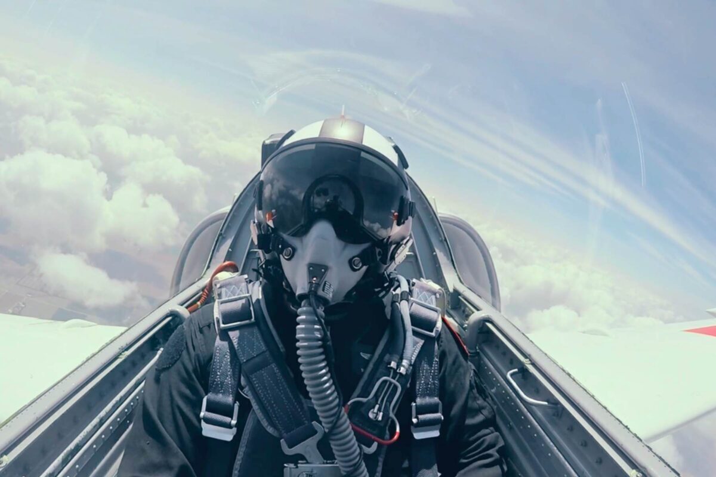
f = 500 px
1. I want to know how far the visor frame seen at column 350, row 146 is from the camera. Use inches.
35 inches
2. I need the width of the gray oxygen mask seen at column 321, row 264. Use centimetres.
12 centimetres
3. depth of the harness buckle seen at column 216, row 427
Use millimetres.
807 millimetres
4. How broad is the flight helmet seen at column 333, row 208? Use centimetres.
28 centimetres
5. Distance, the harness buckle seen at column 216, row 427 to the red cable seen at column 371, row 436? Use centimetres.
25 centimetres
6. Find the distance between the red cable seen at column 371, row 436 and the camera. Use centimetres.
84 centimetres
